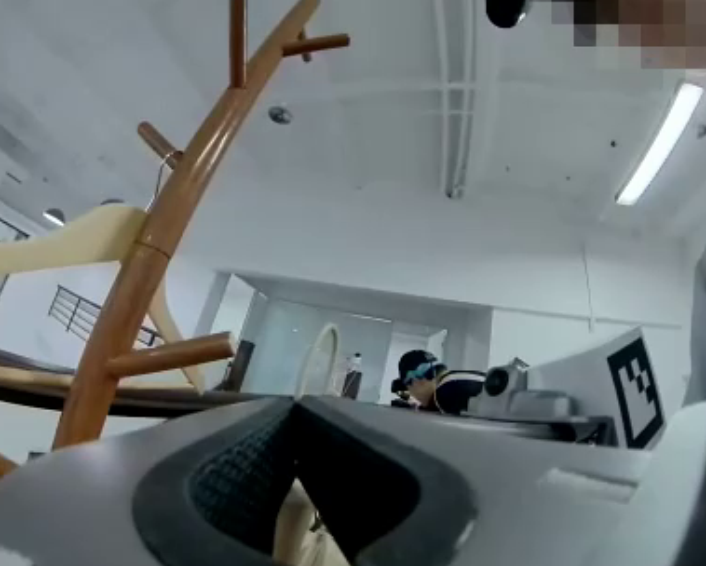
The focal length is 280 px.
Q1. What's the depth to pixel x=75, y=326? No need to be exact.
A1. 3.9 meters

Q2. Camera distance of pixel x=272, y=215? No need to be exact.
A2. 3.7 meters

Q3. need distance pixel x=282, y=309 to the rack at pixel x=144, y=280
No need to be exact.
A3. 4.7 meters

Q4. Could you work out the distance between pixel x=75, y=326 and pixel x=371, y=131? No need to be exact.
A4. 6.3 meters

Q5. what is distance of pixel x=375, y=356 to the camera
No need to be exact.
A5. 4.6 meters

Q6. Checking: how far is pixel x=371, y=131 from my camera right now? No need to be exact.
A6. 2.8 meters

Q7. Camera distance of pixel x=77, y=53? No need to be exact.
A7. 1.7 meters

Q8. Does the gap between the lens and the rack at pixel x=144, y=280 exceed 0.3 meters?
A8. no

